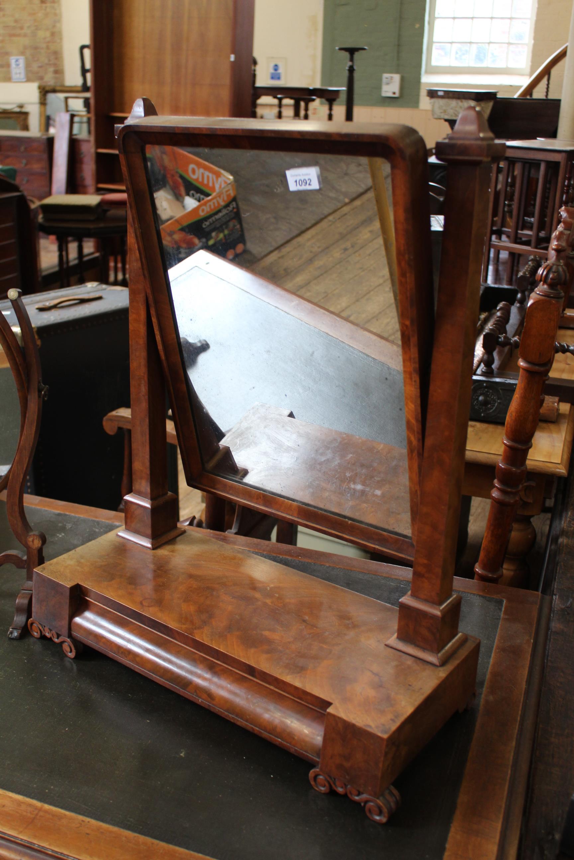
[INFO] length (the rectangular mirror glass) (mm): 439
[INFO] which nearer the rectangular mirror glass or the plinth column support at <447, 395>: plinth column support
